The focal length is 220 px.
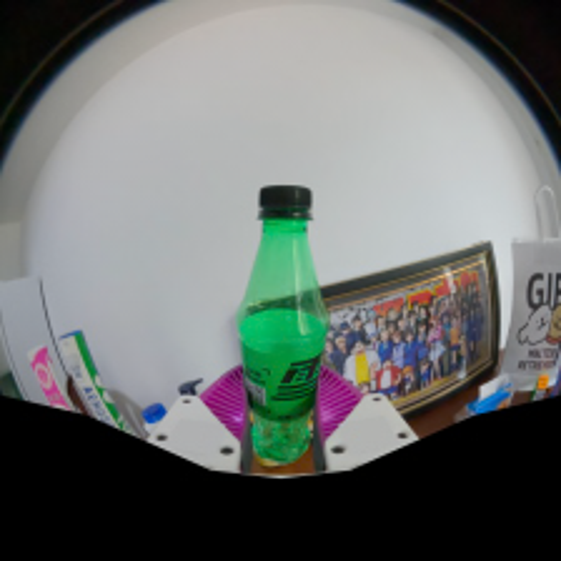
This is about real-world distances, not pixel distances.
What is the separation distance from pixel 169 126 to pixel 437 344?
0.882m

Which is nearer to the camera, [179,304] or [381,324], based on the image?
[381,324]

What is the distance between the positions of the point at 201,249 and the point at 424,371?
576 millimetres

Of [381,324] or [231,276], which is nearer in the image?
[381,324]

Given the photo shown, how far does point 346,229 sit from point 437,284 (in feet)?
0.775

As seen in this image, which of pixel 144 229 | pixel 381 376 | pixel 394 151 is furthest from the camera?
pixel 144 229

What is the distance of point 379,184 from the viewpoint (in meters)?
0.428

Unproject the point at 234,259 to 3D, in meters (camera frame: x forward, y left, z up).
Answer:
(0.469, 0.102, 0.045)

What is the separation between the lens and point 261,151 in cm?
44.1

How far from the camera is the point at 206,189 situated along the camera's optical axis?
459 mm

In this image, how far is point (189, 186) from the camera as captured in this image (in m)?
0.461

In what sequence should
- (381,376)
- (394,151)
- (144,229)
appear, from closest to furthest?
(381,376) → (394,151) → (144,229)

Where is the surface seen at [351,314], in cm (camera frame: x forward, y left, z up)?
(41.3, -14.0, -6.8)

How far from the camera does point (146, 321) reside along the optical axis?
0.503m

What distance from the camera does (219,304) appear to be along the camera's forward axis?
48.2 centimetres

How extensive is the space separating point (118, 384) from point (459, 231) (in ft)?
3.838

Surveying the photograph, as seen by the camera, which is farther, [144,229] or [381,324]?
[144,229]

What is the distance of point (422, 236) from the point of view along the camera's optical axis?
431 mm

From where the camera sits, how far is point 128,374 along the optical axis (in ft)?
1.740

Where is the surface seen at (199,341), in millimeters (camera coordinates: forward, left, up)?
(495, 200, -151)

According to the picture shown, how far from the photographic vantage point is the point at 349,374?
397 mm

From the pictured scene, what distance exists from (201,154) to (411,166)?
52.2 centimetres

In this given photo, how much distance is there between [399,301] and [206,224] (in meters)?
0.448
